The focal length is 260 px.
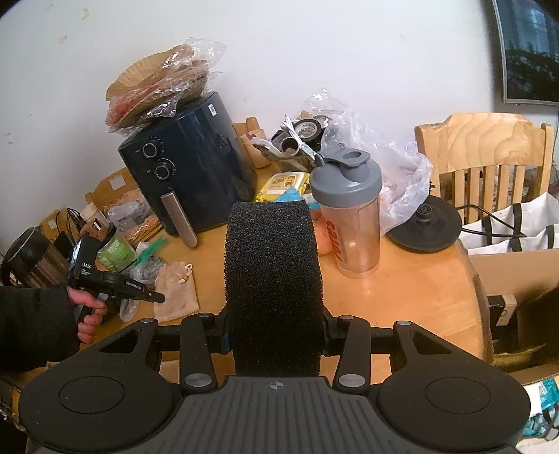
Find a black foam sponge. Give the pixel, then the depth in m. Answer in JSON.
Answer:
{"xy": [273, 279], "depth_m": 0.102}

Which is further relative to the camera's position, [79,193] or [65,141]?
[79,193]

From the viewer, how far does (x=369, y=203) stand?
285mm

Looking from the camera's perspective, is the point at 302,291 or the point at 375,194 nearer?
the point at 302,291

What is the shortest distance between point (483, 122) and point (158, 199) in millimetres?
708

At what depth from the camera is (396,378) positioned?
0.199 feet

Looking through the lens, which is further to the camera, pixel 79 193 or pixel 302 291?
pixel 79 193

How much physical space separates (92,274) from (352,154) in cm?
39.5

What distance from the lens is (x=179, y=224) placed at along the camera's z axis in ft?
1.65

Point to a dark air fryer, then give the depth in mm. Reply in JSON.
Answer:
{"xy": [189, 164], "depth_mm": 479}

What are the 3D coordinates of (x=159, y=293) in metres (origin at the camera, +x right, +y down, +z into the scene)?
(-0.216, 0.094, 0.445)

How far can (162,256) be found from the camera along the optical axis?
1.919 ft

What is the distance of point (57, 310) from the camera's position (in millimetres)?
284

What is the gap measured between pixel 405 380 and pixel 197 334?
7.0 cm

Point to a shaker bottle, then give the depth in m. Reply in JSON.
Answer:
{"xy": [349, 217], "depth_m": 0.296}

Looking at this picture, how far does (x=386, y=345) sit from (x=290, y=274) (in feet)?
0.16

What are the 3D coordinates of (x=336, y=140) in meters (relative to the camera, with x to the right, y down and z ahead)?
(0.117, -0.195, 0.469)

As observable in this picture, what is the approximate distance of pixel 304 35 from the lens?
57.9 cm

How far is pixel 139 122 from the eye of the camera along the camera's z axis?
0.41m

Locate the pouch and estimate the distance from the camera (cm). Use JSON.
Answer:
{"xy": [175, 290], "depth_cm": 46.1}

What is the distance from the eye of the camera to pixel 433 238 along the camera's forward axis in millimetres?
364
